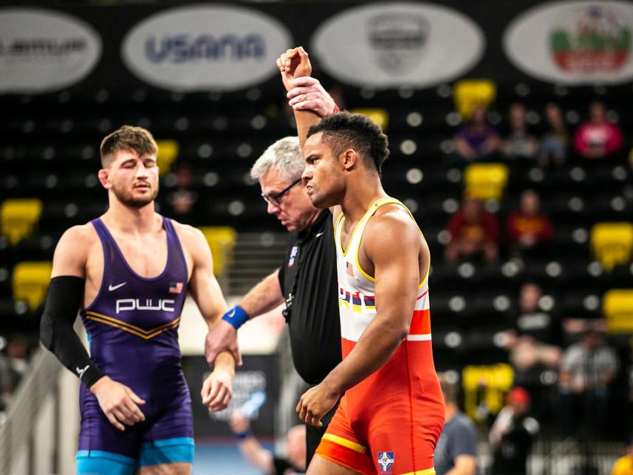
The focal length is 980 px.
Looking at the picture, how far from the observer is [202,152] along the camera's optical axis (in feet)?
49.7

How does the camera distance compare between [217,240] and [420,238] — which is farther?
[217,240]

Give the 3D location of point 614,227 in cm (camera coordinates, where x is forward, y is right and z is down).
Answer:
(1307, 398, -13)

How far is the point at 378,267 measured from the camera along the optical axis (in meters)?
3.45

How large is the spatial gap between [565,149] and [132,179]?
11.3m

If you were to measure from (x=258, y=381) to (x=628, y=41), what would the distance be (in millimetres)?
9451

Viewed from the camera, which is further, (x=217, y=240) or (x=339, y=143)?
(x=217, y=240)

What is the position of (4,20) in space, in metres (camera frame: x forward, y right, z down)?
(16.20, -5.16, -3.59)

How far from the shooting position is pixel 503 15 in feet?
51.7

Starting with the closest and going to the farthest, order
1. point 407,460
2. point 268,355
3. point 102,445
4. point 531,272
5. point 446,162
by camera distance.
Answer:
1. point 407,460
2. point 102,445
3. point 268,355
4. point 531,272
5. point 446,162

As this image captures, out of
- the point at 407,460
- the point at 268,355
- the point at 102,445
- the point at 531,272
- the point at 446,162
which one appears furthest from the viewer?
the point at 446,162

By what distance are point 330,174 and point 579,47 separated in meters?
13.2

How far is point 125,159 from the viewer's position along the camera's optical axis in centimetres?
440

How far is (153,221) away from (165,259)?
0.68ft

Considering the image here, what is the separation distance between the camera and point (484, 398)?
10.1 metres

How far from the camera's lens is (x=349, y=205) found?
145 inches

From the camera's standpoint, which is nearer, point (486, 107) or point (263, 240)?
point (263, 240)

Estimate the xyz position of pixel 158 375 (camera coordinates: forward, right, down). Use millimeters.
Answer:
(4299, -693, 604)

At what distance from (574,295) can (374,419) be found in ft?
29.9

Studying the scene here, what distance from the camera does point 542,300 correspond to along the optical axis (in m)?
11.8

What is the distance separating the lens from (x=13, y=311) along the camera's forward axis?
40.5 ft

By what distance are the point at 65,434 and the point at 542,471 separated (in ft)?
14.7

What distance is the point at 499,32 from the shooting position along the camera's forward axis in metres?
15.7
